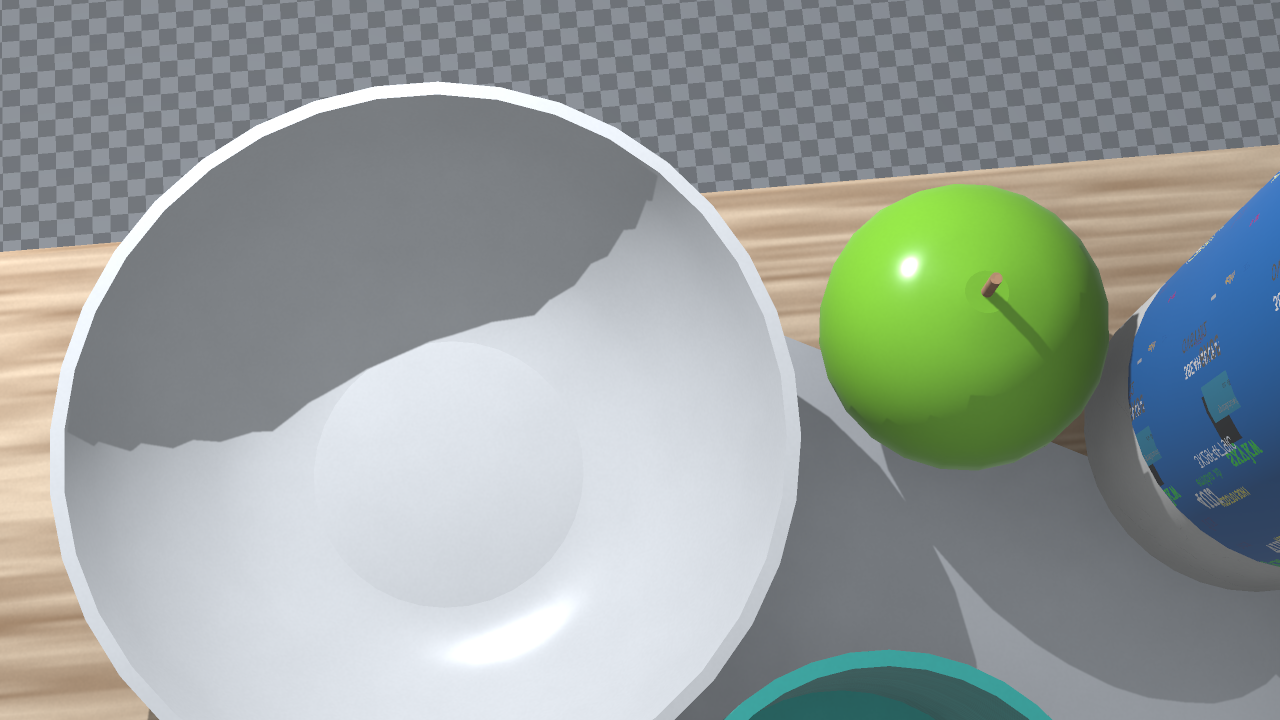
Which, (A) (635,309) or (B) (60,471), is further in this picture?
(A) (635,309)

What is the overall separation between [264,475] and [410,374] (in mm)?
41

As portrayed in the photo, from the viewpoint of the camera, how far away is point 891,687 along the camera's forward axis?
384 millimetres

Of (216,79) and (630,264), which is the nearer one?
(630,264)

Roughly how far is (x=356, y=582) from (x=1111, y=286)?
0.639ft

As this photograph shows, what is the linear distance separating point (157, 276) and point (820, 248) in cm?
15.7

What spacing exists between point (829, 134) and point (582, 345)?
1012mm

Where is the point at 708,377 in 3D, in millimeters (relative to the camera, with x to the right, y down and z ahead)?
(15, 4, 407)

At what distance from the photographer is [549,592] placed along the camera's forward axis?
0.415 m

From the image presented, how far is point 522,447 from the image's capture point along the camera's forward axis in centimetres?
42.4

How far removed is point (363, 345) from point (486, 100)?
0.071 m

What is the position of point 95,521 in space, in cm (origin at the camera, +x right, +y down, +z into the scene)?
(-11.6, 3.4, 38.2)

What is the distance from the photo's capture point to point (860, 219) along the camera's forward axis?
443 millimetres

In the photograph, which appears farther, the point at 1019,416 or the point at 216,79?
the point at 216,79

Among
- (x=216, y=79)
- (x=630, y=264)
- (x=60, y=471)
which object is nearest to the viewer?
(x=60, y=471)

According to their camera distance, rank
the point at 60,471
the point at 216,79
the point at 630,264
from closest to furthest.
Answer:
the point at 60,471
the point at 630,264
the point at 216,79

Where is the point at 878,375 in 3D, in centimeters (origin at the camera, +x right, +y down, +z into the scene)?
(5.1, 0.3, 38.3)

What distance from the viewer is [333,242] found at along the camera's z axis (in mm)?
420

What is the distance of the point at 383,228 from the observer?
1.384ft

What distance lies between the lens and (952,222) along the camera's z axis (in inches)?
15.08

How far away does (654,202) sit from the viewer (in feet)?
1.311

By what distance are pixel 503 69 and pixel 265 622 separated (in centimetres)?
105.9

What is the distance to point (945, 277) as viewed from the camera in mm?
377
